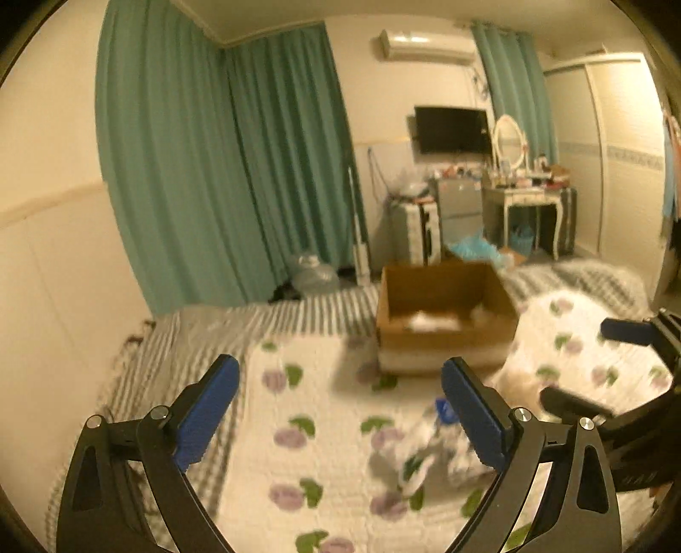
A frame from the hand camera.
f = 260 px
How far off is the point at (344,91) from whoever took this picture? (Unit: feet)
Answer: 5.7 ft
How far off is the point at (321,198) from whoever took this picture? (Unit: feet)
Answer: 6.9 ft
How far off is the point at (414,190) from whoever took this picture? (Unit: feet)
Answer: 5.8 ft
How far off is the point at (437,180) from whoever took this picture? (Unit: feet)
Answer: 5.5 ft
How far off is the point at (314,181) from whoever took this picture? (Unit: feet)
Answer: 6.7 ft
